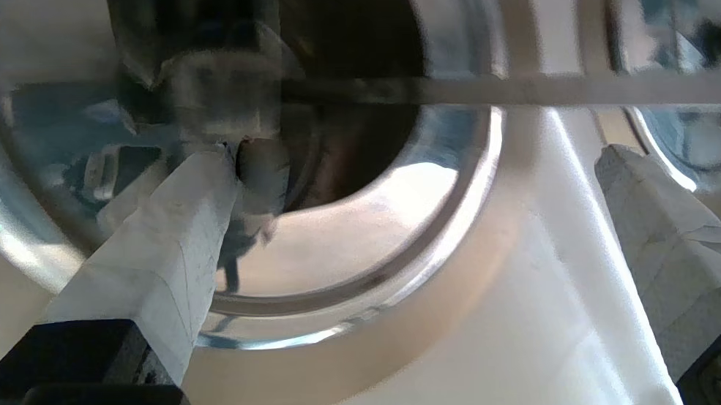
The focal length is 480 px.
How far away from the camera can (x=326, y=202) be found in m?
0.219

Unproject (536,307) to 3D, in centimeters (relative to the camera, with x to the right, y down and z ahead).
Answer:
(10.6, 6.3, 28.6)

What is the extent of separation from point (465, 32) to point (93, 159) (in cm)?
18.9

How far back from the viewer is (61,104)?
0.169 m

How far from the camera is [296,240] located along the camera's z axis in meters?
0.211

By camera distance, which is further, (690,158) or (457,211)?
(690,158)

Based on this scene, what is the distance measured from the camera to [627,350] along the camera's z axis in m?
0.332

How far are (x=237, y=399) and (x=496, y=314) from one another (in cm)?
14.8

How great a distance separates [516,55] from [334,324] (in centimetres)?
18.0

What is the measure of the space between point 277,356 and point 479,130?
154 mm

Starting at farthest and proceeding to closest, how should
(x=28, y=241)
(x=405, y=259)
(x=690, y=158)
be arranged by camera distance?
(x=690, y=158)
(x=405, y=259)
(x=28, y=241)

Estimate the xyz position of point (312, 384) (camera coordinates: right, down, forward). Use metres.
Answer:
(-0.021, 0.080, 0.213)

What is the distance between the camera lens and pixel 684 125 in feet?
1.150

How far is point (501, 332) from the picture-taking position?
273mm

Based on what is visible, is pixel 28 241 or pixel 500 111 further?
pixel 500 111

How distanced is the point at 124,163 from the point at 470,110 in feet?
0.557

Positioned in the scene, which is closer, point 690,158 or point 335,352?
point 335,352

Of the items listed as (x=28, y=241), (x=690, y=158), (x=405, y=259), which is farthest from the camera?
(x=690, y=158)

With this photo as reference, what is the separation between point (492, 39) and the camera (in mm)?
259

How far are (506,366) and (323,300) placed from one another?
0.419 ft

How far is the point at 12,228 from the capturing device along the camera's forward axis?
0.163 m

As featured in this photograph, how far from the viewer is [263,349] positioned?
20.3 centimetres

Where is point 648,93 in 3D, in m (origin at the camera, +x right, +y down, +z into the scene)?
(0.106, -0.040, 0.169)
